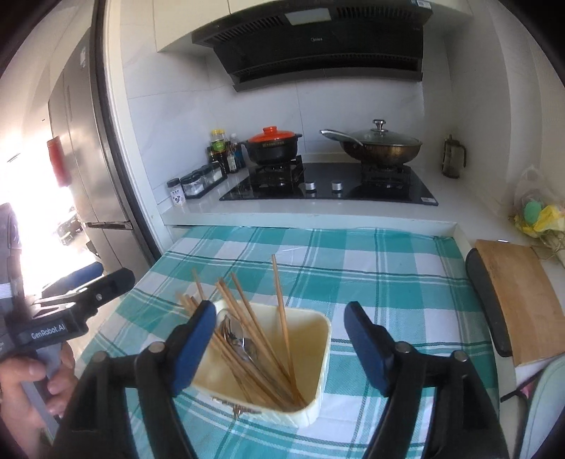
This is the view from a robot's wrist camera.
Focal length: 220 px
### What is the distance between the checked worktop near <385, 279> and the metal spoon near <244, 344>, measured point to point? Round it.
32 centimetres

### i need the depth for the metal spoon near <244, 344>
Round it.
26 centimetres

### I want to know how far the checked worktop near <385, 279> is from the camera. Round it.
42 centimetres

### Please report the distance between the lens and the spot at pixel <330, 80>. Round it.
79 centimetres

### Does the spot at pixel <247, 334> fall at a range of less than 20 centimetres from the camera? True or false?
False

